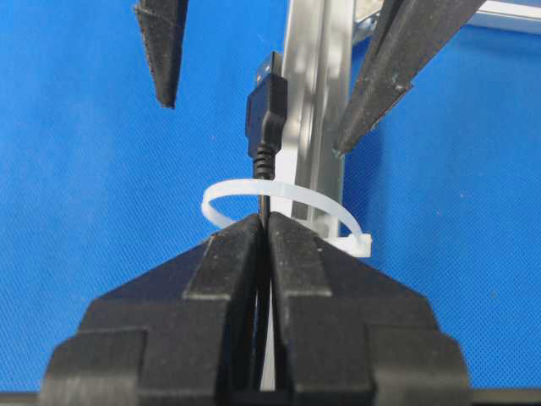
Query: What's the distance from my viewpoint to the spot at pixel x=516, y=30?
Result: The depth is 26.2cm.
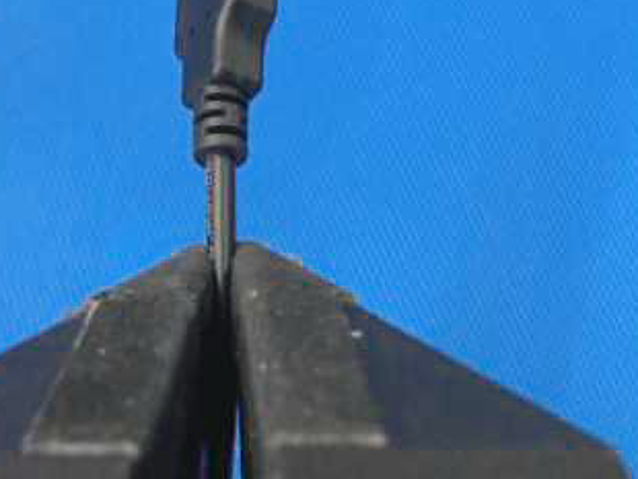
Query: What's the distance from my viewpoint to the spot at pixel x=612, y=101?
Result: The depth is 27.8cm.
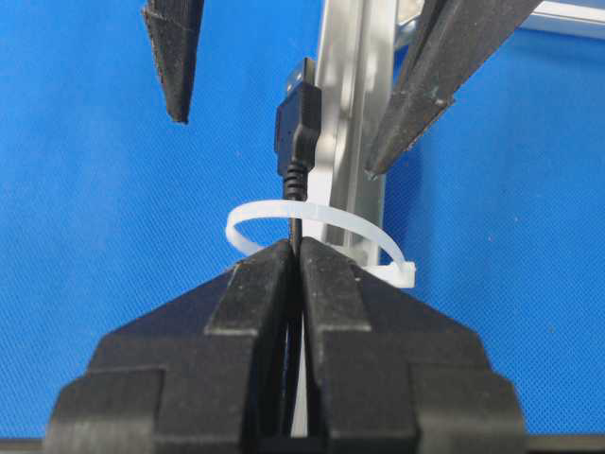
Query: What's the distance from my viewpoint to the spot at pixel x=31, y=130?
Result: The depth is 25.2cm.
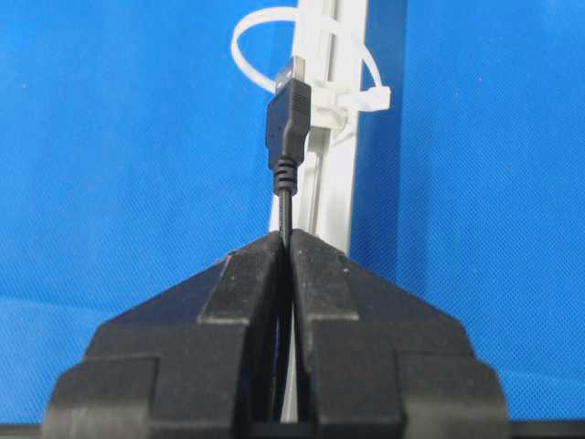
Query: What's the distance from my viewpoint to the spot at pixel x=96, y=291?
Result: The depth is 22.9cm.
